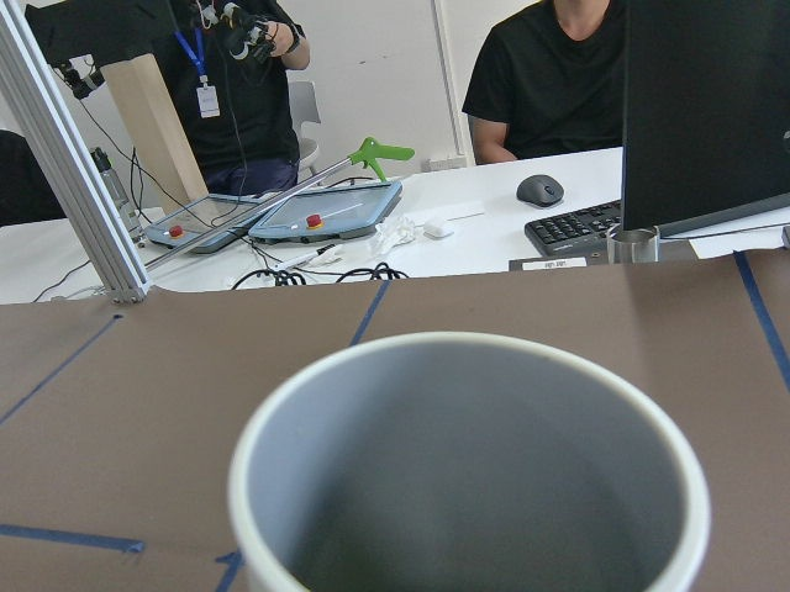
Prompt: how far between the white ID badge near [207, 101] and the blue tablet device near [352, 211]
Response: about 77.1 cm

